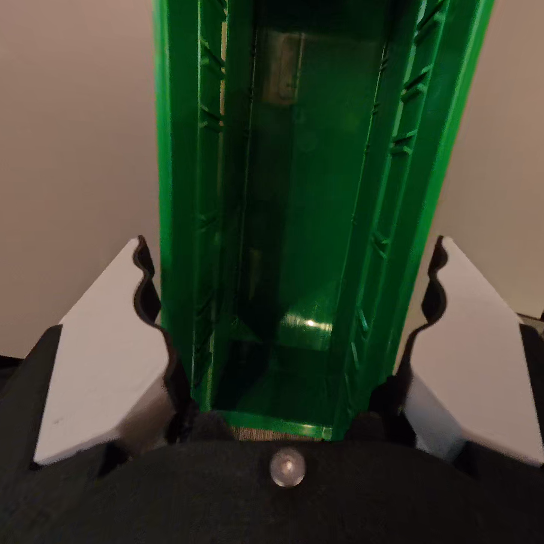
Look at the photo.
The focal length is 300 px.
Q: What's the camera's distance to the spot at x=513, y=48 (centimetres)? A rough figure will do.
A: About 20 centimetres from the camera.
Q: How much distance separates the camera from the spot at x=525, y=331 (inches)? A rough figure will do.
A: The camera is 3 inches from the spot at x=525, y=331.
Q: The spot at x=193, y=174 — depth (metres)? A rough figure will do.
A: Looks like 0.13 metres.
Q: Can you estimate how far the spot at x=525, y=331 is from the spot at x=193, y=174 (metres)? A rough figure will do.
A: About 0.13 metres apart.
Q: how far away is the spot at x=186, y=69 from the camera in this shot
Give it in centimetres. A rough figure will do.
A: Depth: 11 centimetres.
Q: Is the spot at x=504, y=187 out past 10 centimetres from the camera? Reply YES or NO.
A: YES.
